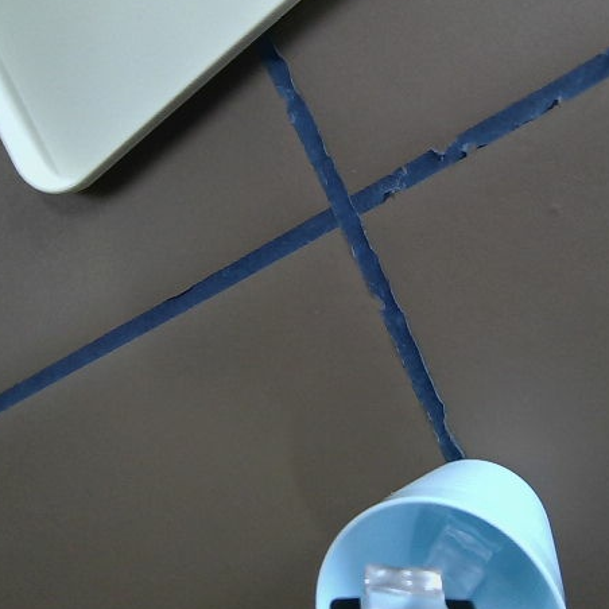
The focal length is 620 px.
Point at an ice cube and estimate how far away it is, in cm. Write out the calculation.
Pixel: (402, 586)
Endpoints: (363, 595), (443, 595)
Span in the image = 443 - 363 = 80 px
True span ≈ 1.8 cm
Depth = focal length * true span / span in the image = 620 * 1.8 / 80 = 13.9 cm
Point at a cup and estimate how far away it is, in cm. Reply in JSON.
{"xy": [509, 519], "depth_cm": 18.7}
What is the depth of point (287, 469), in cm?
29.4
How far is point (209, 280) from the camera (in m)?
0.306
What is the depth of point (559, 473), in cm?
25.1
